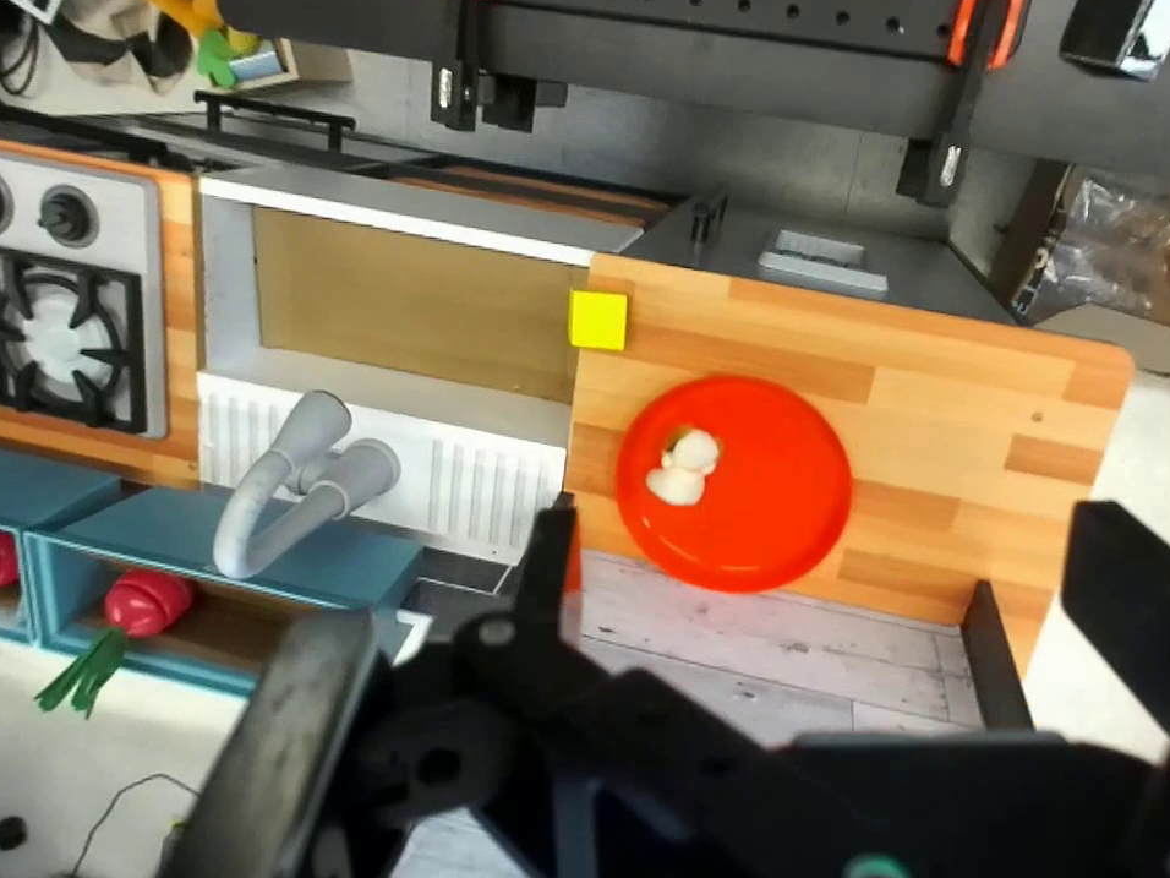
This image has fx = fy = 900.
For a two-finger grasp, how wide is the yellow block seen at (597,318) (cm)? 4.4 centimeters
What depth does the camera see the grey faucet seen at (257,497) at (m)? 0.596 meters
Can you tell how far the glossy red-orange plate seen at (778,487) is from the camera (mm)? 704 millimeters
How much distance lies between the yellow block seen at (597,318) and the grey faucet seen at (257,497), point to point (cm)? 26.3 centimeters
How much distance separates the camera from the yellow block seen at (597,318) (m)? 0.664 meters
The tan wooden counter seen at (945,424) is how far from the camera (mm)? 667 millimeters
